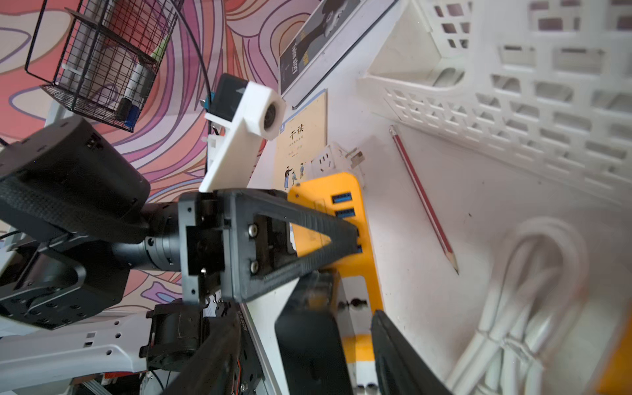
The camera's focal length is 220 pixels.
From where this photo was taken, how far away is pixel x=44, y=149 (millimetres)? About 127 millimetres.
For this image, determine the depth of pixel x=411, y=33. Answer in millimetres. About 242 millimetres.
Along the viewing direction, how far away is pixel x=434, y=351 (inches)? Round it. About 8 inches.
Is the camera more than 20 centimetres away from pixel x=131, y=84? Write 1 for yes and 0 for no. 1
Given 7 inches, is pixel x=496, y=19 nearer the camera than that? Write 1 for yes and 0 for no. 1
